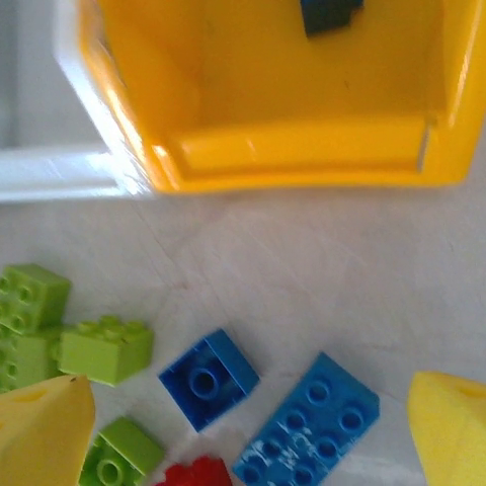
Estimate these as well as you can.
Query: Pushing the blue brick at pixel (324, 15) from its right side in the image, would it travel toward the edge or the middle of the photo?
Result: the middle
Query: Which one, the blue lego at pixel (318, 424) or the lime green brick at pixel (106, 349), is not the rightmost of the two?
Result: the lime green brick
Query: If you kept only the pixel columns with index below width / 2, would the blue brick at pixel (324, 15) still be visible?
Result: no
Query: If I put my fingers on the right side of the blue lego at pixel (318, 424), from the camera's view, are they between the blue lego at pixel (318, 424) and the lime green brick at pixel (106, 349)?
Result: no
